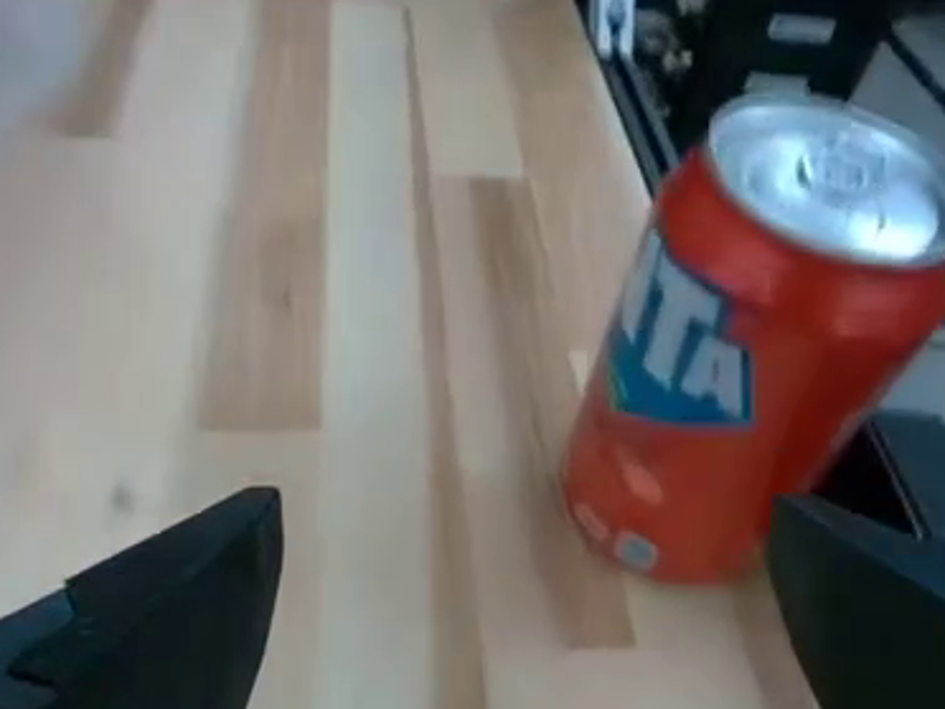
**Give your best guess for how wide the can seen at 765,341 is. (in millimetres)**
Best guess: 63 mm.

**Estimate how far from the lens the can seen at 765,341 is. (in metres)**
Close to 0.165 m.

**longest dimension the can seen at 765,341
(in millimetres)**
Around 129 mm long.

